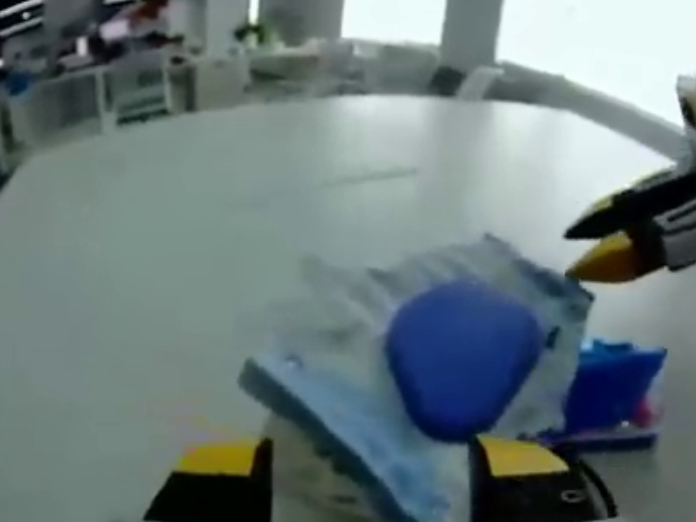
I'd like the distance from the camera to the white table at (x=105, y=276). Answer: approx. 32 cm
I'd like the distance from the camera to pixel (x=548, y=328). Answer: approx. 21 cm
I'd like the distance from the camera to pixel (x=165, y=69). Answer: approx. 239 cm
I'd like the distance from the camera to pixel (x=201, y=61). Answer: approx. 249 cm
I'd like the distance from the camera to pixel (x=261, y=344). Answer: approx. 27 cm
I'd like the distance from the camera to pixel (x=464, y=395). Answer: approx. 16 cm
